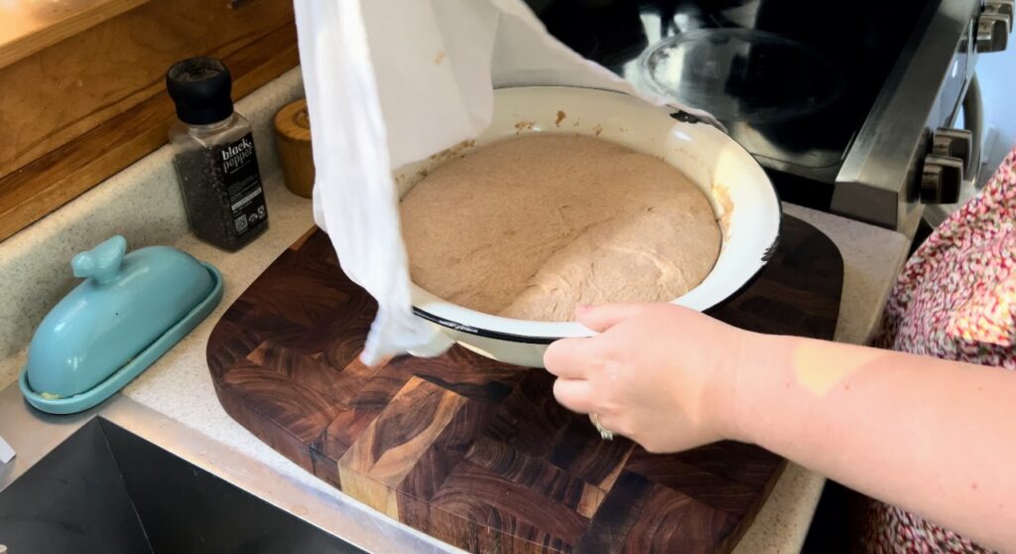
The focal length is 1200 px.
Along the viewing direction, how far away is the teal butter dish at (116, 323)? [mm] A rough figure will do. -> 970
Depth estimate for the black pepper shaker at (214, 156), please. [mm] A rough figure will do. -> 1043
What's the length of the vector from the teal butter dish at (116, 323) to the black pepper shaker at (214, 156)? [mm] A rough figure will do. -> 172
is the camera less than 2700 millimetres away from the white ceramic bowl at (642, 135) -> yes
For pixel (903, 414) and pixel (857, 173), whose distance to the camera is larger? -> pixel (857, 173)
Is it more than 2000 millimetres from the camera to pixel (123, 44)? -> no
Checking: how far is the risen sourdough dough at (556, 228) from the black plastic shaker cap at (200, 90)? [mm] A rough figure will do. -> 318
